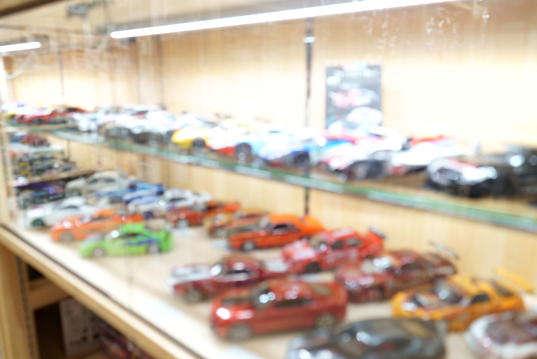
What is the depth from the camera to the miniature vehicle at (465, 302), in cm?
83.0
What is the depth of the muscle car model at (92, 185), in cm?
172.6
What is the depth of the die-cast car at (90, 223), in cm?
125.3
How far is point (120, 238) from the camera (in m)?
1.111
